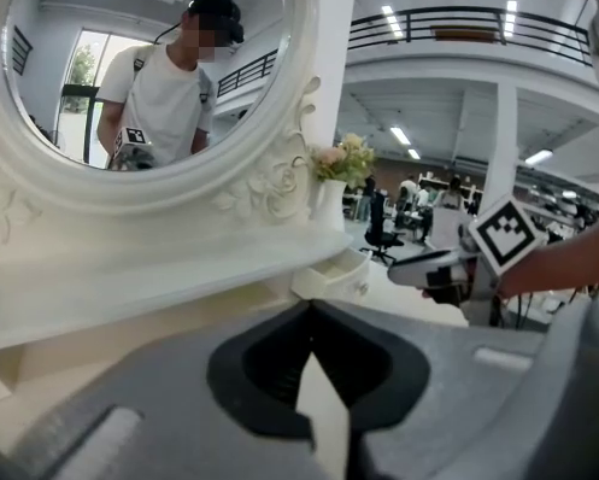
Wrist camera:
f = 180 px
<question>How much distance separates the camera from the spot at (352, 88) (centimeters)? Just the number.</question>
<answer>211</answer>
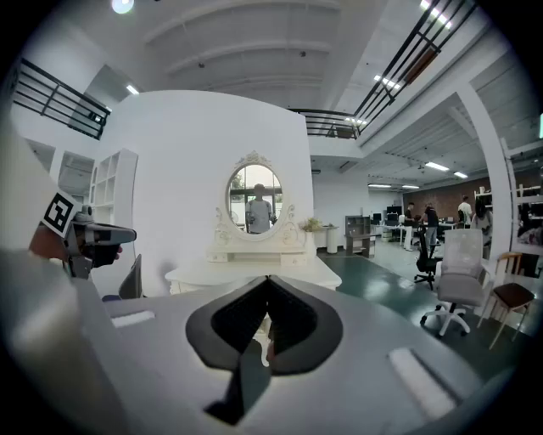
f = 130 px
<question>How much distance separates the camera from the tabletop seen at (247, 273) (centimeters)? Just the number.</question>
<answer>71</answer>
